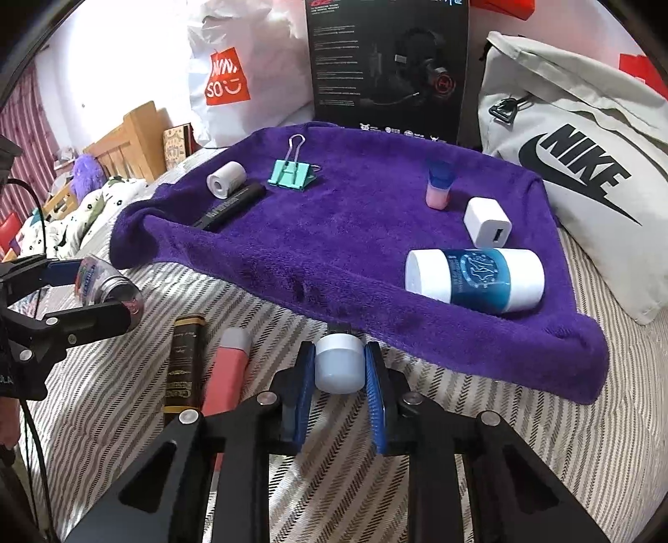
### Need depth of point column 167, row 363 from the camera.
Depth: 0.126 meters.

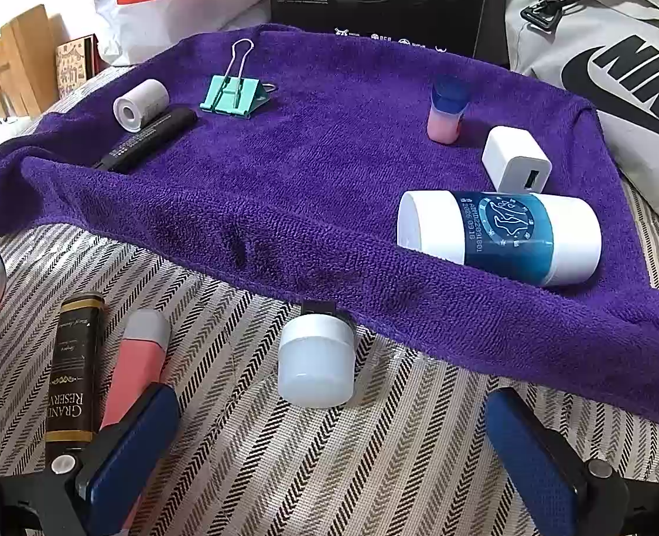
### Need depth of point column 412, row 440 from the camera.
Depth: 0.100 meters.

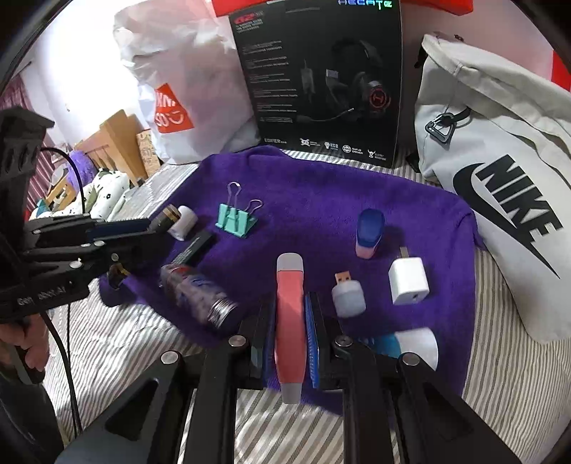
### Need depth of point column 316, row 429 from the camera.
Depth: 0.115 meters.

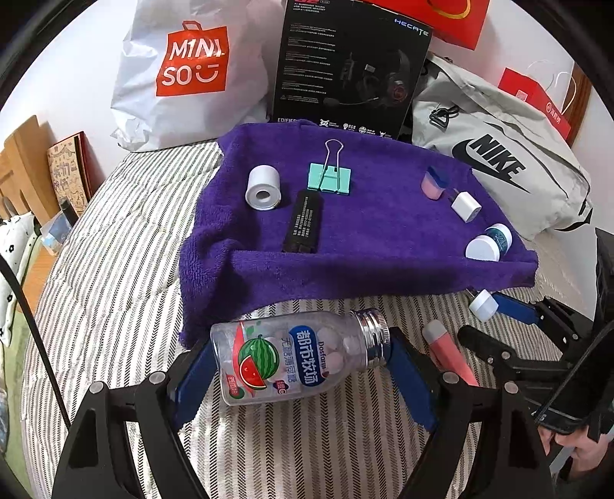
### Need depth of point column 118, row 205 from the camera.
Depth: 0.193 meters.

